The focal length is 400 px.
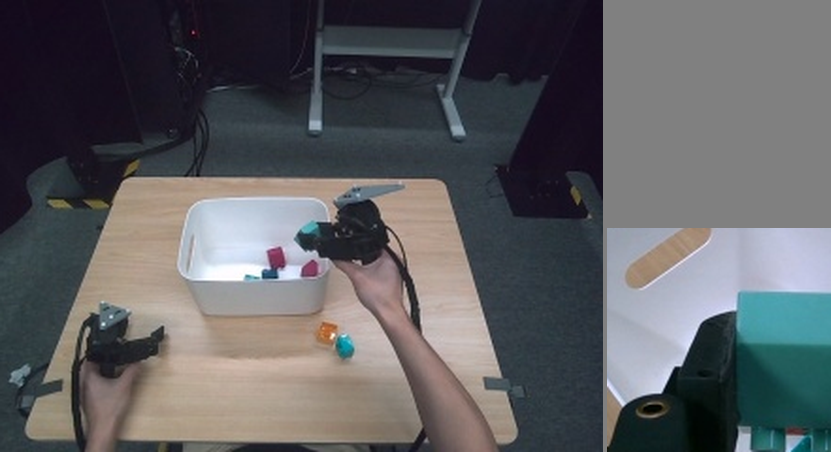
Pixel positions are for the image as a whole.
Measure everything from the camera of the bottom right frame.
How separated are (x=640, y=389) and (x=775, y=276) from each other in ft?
0.532

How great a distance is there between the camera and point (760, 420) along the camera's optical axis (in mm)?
102

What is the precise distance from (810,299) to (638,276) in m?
0.410

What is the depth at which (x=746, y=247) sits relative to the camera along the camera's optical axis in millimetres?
356

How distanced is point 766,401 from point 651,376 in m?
0.264

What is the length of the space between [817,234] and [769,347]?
0.225 m

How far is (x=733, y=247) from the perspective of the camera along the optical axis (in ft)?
1.159

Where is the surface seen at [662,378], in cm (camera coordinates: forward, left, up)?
(36.5, 4.9, -3.4)

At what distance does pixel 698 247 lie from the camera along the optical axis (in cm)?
48.5

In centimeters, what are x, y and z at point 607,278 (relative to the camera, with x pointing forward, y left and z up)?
(30.2, 8.0, 4.6)

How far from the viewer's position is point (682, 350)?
14.81 inches

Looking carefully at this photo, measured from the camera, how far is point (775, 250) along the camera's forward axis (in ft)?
1.156

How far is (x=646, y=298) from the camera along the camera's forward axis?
1.084 ft

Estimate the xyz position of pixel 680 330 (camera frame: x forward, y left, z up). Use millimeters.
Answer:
(370, 34, 8)

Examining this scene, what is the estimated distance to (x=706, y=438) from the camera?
0.080 m

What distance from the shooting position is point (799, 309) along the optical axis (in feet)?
0.323

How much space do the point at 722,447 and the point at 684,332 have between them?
29.6cm
